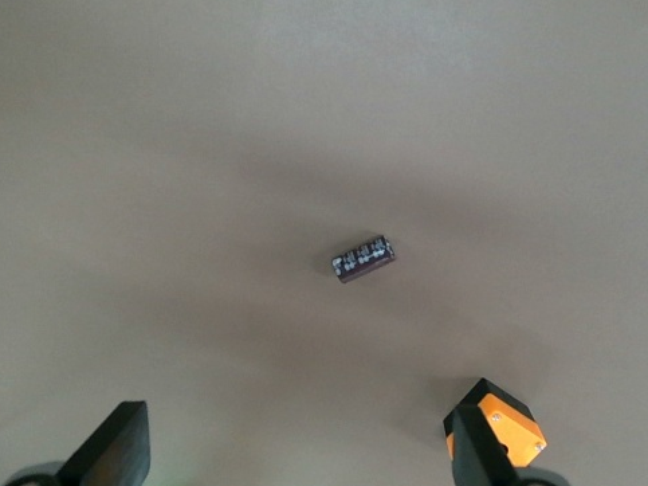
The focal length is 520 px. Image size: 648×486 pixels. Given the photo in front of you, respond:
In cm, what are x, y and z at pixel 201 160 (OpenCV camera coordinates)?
(-12.7, -8.7, 54.5)

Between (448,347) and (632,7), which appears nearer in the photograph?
(632,7)

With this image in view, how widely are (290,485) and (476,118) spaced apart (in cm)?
49.6

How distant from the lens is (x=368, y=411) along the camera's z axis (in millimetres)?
621

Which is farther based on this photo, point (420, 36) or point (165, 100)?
point (165, 100)

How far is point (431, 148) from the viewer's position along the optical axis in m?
0.522

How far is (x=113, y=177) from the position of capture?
0.559 meters

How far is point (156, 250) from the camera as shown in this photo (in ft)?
1.903

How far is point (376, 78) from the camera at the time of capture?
0.505 meters

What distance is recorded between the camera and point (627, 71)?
1.589 feet

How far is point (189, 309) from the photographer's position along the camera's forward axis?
599mm

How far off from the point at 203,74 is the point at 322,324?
0.295m

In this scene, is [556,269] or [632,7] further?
[556,269]

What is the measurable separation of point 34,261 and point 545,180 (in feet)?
1.858

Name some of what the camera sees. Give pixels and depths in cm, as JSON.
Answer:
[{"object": "small dark block", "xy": [365, 259], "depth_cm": 53.7}, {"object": "orange box", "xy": [511, 432], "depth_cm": 54.0}]

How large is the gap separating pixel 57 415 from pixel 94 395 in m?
0.061

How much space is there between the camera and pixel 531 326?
571 millimetres

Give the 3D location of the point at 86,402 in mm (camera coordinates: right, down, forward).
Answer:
(-291, 195, 648)
